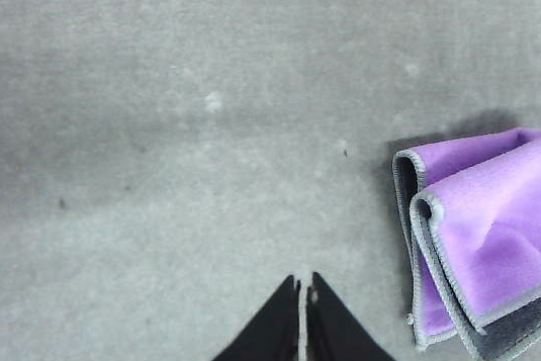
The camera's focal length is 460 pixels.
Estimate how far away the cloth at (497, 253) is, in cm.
27.0
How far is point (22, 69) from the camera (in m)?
0.209
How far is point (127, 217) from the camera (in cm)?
22.4
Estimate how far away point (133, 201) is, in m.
0.225
